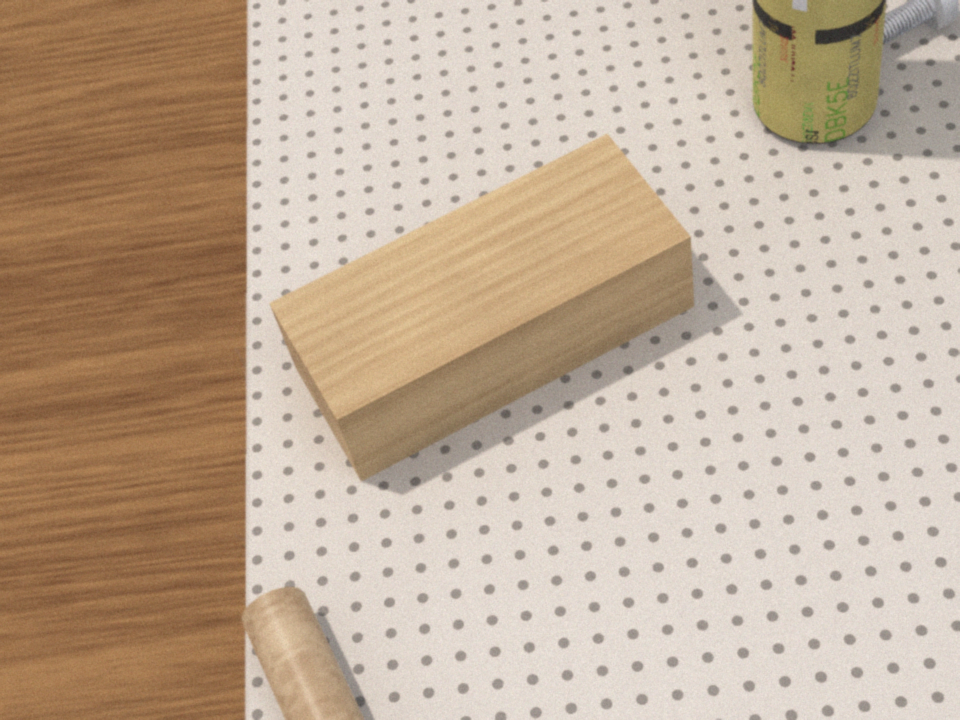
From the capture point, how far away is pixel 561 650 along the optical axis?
0.602m

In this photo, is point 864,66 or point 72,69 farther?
point 72,69

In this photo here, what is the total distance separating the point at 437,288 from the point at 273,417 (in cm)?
9.0

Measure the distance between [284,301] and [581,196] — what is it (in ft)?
0.403

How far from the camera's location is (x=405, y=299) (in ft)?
2.103

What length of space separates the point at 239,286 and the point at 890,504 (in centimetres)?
110.3

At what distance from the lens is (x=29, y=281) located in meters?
1.682

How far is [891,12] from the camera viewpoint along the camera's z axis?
2.392 feet

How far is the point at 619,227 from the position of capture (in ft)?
2.121

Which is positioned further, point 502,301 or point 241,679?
point 241,679

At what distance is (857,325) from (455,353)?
163 millimetres

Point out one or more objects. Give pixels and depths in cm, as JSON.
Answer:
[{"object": "bolt", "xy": [918, 16], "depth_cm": 72.9}]

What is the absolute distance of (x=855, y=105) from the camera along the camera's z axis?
0.695m

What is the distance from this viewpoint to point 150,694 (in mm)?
1412

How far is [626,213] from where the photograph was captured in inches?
25.58

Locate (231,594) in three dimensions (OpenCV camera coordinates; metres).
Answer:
(-0.215, 0.203, 1.454)

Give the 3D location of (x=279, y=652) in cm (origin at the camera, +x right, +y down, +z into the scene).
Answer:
(-7.0, 10.3, 58.9)

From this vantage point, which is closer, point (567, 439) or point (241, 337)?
point (567, 439)
